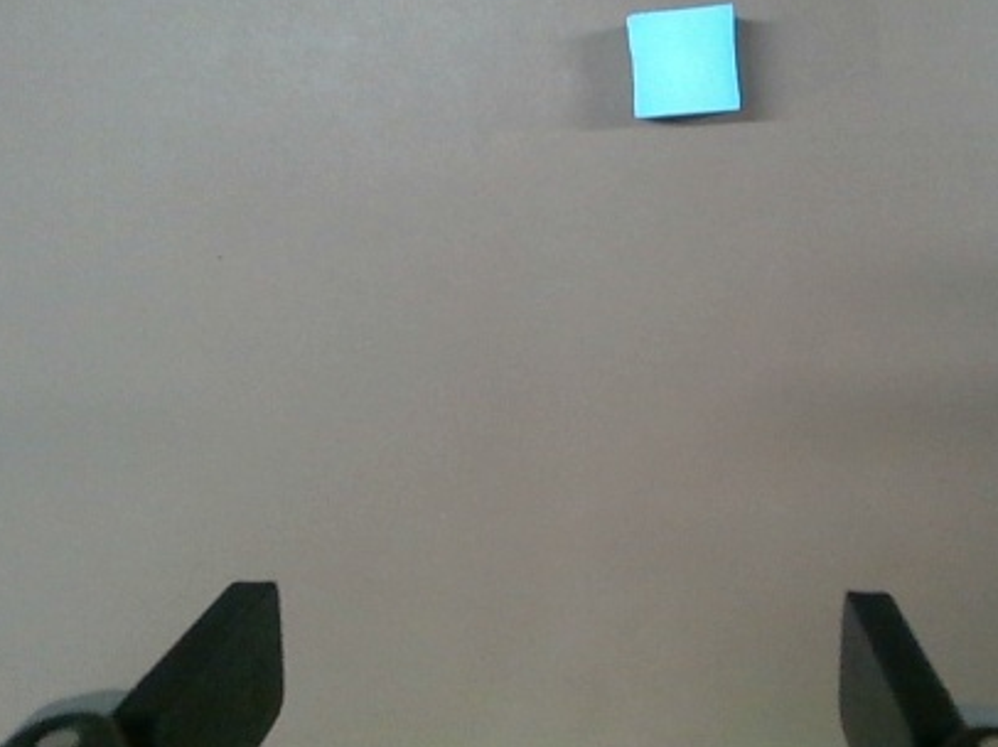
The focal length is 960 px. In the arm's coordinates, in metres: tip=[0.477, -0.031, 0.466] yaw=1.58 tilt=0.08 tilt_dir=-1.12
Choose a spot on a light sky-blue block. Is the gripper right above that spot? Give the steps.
Light sky-blue block: at (682, 47)
Going straight down, the gripper lands at: (659, 293)
Error right in the image ≈ 0.017 m
Error up in the image ≈ 0.150 m
Image right, in the arm's axes = (cos(yaw), sin(yaw)) = (cos(1.58), sin(1.58)) = (-0.009, 1.000)
Image up, in the arm's axes = (-sin(yaw), cos(yaw)) = (-1.000, -0.009)
Move = error right * image right + error up * image up = 0.017 * (-0.009, 1.000) + 0.150 * (-1.000, -0.009) = (-0.150, 0.016) m
Target = tip + move = (0.477, -0.031) + (-0.150, 0.016) = (0.327, -0.015) m
Distance to move = sqrt((-0.150)^2 + 0.016^2) = 0.151 m
Lined up (within 0.02 m)? 0.151 >= 0.02, so no
